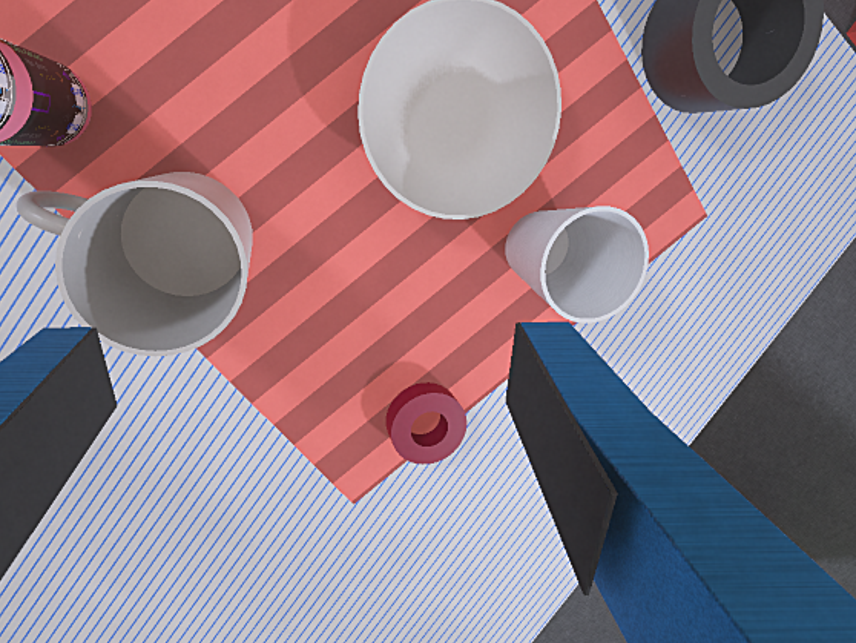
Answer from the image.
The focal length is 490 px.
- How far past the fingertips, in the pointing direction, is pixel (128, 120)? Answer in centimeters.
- roughly 26.5 cm
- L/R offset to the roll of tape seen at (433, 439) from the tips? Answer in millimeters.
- right by 70 mm
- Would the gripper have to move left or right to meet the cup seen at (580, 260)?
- right
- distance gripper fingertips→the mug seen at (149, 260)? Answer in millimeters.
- roughly 294 mm
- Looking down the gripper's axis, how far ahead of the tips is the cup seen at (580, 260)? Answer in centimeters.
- roughly 28.5 cm
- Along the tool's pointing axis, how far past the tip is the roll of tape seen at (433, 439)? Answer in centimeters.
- roughly 24.3 cm
